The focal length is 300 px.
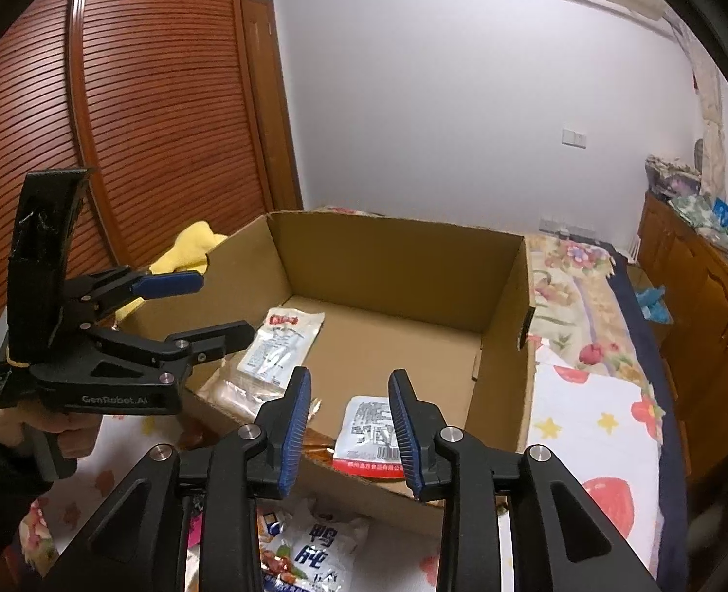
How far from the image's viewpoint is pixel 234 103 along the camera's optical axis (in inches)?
35.49

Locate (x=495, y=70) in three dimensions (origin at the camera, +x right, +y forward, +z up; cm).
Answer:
(78.5, 125.5, 130.4)

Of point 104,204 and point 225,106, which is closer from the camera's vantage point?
point 104,204

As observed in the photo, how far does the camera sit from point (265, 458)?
0.228ft

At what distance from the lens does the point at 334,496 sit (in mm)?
164

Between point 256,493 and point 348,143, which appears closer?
point 256,493

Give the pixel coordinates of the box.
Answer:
[503,375]

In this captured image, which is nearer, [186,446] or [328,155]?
[186,446]

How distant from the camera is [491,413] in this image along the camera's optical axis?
171mm

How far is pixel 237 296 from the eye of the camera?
1.082 ft

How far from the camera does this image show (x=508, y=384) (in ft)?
0.52

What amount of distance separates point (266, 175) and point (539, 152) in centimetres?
155.5

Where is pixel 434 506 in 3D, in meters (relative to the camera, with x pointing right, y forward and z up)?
(0.029, 0.094, -0.082)

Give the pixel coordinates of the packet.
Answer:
(372,434)

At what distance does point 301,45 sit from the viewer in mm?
1534

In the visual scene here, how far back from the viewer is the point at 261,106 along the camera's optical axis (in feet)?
3.28

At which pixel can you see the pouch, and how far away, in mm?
(284, 346), 317 mm

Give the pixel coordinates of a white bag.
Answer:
(313, 556)

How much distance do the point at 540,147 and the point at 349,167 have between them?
132.1 centimetres

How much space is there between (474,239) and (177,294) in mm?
264

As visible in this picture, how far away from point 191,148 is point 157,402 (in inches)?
39.71
